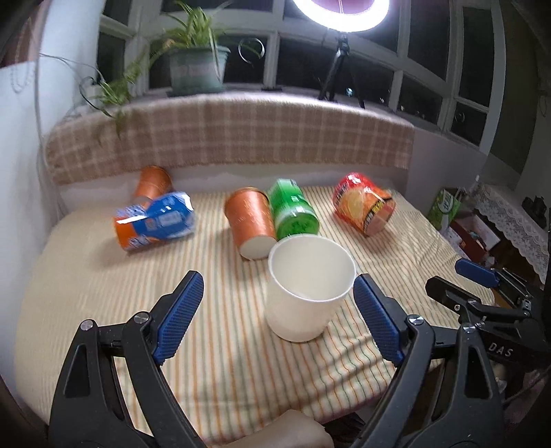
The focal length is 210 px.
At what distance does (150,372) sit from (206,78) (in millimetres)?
491

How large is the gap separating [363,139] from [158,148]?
0.436 meters

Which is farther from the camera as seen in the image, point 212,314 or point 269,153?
point 269,153

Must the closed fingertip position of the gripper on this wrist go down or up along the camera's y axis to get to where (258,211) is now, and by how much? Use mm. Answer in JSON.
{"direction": "up", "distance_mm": 44}

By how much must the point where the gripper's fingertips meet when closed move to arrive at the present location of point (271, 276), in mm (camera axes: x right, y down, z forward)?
(-3, 9, 25)

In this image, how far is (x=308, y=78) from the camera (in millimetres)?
989

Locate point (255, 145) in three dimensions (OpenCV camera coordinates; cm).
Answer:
(-3.9, -14.0, 39.0)

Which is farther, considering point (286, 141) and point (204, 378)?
point (286, 141)

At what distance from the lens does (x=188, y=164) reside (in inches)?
14.88

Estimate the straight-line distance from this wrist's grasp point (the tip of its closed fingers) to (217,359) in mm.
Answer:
126

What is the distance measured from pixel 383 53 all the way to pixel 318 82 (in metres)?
0.539

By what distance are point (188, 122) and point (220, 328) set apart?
1.092 ft

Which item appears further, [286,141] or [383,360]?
[286,141]

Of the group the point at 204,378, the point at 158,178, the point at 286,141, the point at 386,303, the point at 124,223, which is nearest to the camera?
the point at 386,303

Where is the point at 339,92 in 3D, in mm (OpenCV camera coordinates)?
(385, -763, 1083)

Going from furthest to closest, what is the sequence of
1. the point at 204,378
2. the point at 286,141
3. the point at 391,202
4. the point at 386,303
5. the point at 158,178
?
the point at 286,141 → the point at 158,178 → the point at 391,202 → the point at 204,378 → the point at 386,303

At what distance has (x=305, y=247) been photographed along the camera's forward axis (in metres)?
0.200

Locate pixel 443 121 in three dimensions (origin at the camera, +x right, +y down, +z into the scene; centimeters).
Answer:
(151.6, -87.0, 131.8)

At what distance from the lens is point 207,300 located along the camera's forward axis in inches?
8.91

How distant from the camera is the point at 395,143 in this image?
462mm

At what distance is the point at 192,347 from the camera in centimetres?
17.5

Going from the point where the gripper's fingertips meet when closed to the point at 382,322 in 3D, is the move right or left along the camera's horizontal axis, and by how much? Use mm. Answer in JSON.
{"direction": "right", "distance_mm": 46}

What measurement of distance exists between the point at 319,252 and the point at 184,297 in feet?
0.460

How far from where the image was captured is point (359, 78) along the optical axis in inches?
41.32

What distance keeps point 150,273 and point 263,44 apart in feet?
3.754

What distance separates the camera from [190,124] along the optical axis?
335 mm

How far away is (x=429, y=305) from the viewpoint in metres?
0.228
